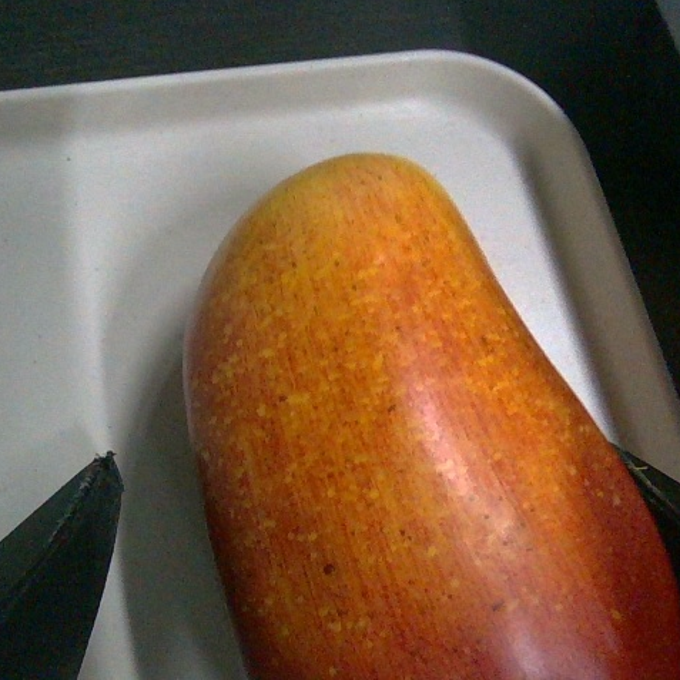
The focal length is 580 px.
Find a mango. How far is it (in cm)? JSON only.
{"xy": [402, 452], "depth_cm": 6.3}
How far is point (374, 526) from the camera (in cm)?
6.2
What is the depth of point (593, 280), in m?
0.124
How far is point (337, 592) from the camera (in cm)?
6.2
